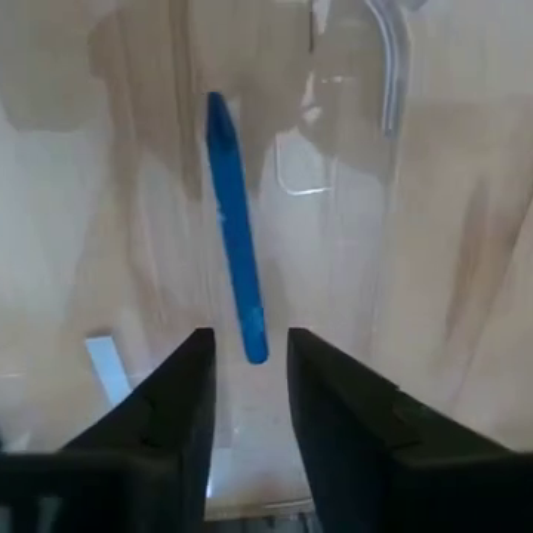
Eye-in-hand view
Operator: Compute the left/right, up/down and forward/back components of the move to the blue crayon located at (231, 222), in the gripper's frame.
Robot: Left by 6 mm / up by 20 mm / forward by 31 mm
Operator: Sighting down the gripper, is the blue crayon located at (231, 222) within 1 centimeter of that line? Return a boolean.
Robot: False
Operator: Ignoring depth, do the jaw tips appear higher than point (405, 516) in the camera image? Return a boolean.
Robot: True
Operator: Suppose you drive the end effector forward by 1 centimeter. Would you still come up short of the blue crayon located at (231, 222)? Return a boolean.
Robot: True
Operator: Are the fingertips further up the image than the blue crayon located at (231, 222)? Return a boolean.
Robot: False
